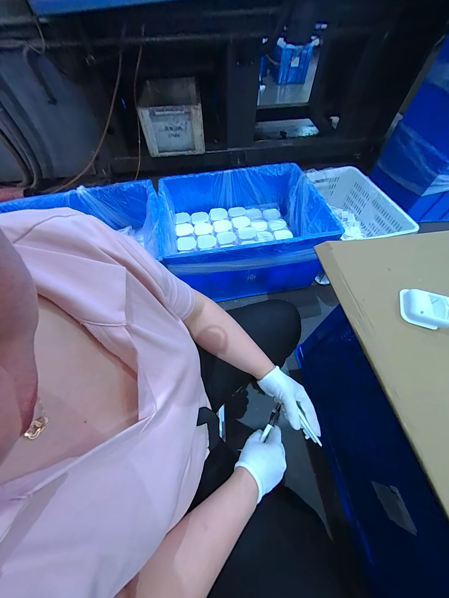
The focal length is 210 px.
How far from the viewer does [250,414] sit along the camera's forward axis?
796 mm

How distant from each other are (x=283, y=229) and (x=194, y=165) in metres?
0.830

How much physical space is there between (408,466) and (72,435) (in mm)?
737

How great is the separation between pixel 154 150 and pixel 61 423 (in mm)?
1685

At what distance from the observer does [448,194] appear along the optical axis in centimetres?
109.1

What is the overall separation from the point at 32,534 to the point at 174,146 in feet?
5.467

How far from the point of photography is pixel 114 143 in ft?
4.336

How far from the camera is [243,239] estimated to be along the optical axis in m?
1.030

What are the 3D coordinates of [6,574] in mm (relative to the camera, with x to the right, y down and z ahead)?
(-120, 152, 114)

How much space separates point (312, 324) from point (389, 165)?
106.7 centimetres

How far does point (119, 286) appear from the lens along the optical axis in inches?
8.45

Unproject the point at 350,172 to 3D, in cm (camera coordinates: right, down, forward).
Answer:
(63.4, -63.5, 104.2)

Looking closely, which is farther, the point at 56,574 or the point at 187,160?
the point at 187,160

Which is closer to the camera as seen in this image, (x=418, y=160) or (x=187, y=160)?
(x=418, y=160)

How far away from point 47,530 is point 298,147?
1863 mm

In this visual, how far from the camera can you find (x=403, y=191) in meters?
1.144

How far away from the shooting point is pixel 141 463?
0.201m

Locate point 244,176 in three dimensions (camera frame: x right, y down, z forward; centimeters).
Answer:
(10.1, -61.0, 102.7)

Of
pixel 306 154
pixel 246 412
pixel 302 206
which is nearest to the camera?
pixel 246 412

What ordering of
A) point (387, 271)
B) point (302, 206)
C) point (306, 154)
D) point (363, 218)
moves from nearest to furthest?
point (387, 271)
point (302, 206)
point (363, 218)
point (306, 154)

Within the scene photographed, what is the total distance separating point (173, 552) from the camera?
261 mm

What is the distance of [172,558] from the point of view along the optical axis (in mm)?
257

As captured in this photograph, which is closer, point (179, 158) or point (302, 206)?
point (302, 206)
